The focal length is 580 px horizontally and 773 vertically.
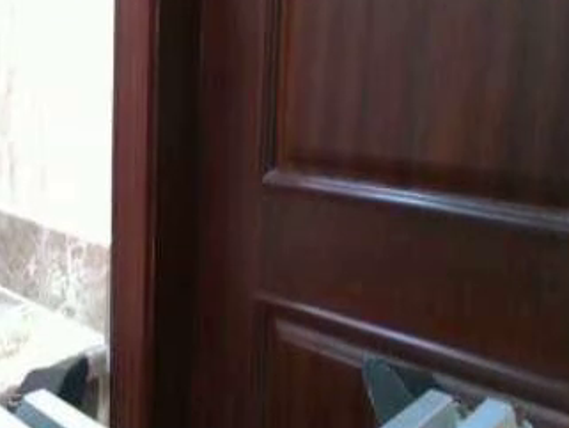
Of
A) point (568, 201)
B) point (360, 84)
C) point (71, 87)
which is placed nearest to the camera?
point (568, 201)

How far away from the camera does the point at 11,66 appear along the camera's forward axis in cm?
96.8

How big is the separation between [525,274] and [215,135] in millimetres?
430

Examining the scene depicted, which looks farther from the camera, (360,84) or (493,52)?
(360,84)

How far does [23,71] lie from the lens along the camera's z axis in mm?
951

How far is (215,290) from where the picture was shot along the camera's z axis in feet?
2.883

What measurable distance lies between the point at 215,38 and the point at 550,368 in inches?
20.75

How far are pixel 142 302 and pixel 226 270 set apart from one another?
0.425ft

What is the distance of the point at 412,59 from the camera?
27.91 inches

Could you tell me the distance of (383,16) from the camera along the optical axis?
0.723m

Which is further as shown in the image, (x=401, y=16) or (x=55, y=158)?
(x=55, y=158)

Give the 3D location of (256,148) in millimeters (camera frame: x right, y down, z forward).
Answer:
(-42, -71, 827)

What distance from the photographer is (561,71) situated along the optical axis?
632mm

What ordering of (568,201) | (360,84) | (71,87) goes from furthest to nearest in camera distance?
(71,87) > (360,84) > (568,201)

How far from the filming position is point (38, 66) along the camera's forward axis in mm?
930

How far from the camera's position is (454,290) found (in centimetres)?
70.1

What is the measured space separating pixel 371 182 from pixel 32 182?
575mm

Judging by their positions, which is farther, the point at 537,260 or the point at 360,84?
the point at 360,84

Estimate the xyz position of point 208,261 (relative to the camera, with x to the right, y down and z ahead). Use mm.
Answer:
(-118, 55, 884)

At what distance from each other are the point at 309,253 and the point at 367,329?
0.348ft

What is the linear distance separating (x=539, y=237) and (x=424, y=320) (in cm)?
14.4

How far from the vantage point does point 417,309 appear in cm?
72.4

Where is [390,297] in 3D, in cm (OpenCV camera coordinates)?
(12.8, 7.6, 74.0)
